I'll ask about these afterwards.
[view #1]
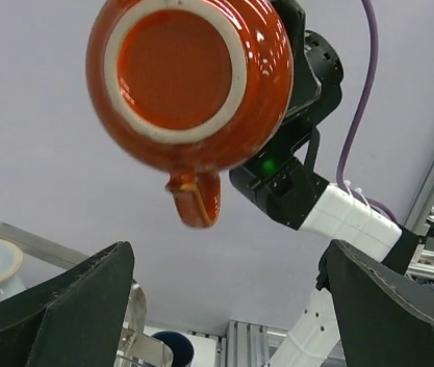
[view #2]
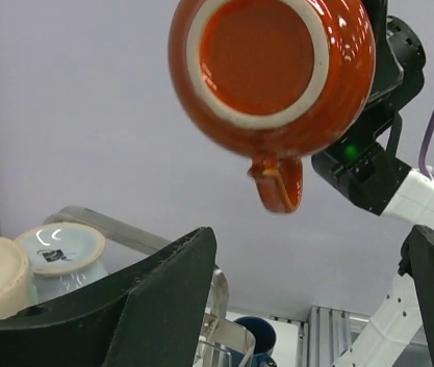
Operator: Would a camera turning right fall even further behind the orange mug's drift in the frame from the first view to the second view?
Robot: no
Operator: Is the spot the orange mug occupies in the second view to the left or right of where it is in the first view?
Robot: right
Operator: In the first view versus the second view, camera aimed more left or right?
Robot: right
